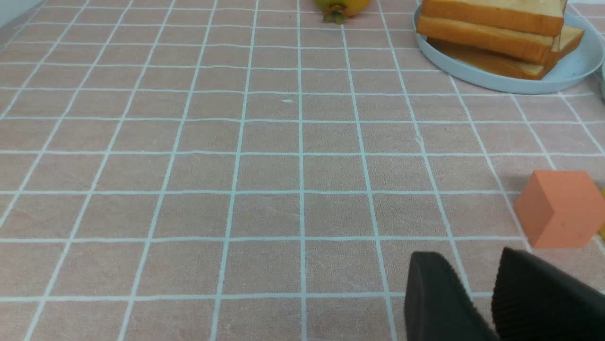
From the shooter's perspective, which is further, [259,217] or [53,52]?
[53,52]

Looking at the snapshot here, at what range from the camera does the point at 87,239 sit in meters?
0.266

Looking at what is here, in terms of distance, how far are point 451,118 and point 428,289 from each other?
30.3 centimetres

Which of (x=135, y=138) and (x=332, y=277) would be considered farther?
(x=135, y=138)

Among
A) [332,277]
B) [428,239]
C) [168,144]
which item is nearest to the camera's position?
[332,277]

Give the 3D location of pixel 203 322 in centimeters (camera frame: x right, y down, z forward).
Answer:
(-5.5, 8.0, 23.2)

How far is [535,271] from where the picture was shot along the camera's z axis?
0.100m

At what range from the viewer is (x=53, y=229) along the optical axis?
0.270m

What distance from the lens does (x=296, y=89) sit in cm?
38.7

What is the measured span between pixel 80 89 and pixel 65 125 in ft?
0.161

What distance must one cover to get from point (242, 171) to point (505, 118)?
0.231 metres

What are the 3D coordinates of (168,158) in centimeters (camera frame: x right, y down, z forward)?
(-10.2, -1.3, 31.9)

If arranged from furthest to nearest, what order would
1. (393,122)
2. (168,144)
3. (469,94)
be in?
1. (469,94)
2. (393,122)
3. (168,144)

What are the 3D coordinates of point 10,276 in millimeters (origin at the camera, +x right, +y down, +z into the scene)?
(-170, 58, 246)

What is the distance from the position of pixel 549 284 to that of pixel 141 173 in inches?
10.80

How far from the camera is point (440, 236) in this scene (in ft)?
0.917

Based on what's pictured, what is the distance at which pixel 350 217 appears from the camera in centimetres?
28.7

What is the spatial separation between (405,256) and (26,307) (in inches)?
8.59

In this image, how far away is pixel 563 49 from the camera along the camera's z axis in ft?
1.341

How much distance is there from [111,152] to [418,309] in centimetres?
28.6

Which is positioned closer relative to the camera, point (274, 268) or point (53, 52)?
point (274, 268)

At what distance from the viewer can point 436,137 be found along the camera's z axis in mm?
348

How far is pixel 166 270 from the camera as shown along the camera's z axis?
253mm
